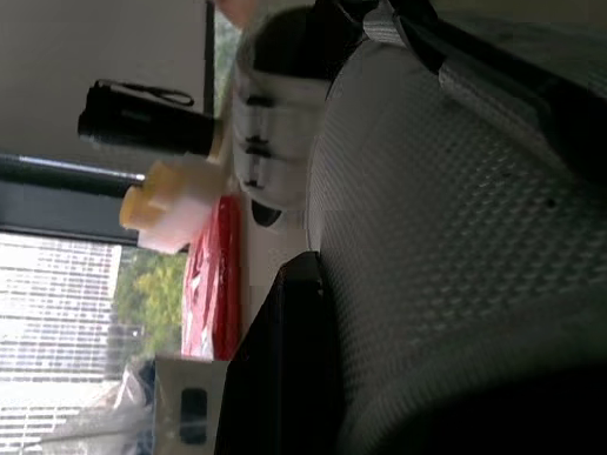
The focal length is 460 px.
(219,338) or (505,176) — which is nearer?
(505,176)

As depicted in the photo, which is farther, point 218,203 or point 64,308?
point 64,308

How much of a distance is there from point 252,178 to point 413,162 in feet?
0.54

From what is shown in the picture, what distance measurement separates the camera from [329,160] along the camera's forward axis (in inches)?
3.86

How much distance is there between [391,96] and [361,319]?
0.137 ft

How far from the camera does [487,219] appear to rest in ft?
0.20

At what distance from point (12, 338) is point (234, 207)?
0.84 meters

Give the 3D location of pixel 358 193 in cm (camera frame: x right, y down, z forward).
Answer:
(1.0, -0.6, 8.3)

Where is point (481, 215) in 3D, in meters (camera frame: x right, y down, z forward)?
(0.024, -0.002, 0.062)

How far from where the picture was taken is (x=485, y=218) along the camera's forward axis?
2.44 inches

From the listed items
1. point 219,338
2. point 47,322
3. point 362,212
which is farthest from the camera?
point 47,322

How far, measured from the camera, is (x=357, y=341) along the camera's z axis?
65 millimetres

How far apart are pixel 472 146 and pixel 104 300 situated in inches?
49.55

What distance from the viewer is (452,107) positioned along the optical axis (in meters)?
0.07

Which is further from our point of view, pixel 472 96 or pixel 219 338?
pixel 219 338

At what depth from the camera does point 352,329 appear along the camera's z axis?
6.7 cm

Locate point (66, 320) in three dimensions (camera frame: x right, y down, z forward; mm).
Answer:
(-593, 232, 1134)

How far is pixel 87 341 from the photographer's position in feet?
3.72

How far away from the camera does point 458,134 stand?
6.8 cm

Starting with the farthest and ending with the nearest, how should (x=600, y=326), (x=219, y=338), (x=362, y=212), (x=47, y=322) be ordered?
(x=47, y=322) → (x=219, y=338) → (x=362, y=212) → (x=600, y=326)

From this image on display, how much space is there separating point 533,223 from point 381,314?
23 millimetres

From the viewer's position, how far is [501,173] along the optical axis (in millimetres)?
62

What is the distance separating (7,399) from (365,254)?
4.038 feet
